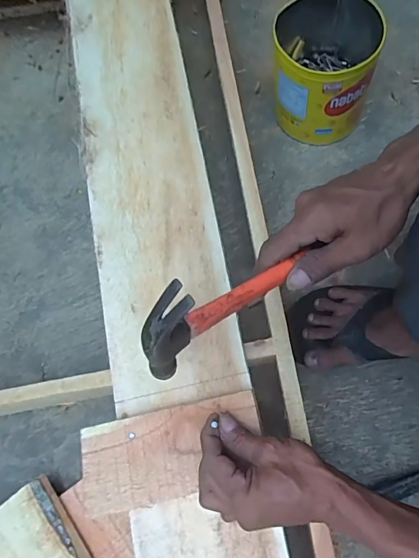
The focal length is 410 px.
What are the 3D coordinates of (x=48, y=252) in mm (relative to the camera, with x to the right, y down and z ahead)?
(-245, -41, 679)

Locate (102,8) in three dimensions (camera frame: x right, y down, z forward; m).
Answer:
(-0.145, -0.380, 0.608)

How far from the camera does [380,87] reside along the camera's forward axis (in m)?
0.70

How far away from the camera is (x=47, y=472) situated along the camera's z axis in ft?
1.91

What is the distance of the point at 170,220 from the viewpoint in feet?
1.67

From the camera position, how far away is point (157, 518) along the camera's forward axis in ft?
1.38

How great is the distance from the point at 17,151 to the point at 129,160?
30.8 cm

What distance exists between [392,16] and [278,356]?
0.70 meters

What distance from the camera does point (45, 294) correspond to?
2.177 ft

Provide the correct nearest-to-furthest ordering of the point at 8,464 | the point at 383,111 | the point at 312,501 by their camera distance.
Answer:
the point at 312,501
the point at 8,464
the point at 383,111

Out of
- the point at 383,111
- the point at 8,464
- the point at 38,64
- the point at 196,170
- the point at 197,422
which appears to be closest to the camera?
the point at 197,422

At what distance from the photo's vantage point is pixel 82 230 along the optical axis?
0.69 meters

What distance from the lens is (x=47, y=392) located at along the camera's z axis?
0.49 metres

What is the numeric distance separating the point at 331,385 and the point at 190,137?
15.14 inches

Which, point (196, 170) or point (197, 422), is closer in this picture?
point (197, 422)

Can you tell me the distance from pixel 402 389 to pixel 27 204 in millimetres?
644

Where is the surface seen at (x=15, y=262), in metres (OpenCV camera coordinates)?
(-0.296, -0.025, 0.682)

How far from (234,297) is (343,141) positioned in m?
0.47

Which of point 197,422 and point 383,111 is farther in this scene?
point 383,111

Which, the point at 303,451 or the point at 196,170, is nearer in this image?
the point at 303,451

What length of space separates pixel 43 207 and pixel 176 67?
1.010 feet

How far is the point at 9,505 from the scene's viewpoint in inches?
21.28

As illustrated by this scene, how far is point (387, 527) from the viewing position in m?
0.31
